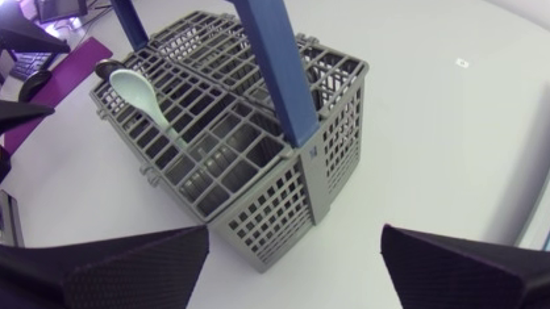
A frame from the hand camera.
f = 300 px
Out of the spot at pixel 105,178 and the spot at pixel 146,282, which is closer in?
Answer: the spot at pixel 146,282
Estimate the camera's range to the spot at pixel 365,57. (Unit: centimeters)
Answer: 37.6 cm
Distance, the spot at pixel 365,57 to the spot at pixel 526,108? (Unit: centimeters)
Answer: 23.0 cm
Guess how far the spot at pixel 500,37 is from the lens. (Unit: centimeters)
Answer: 35.7 cm
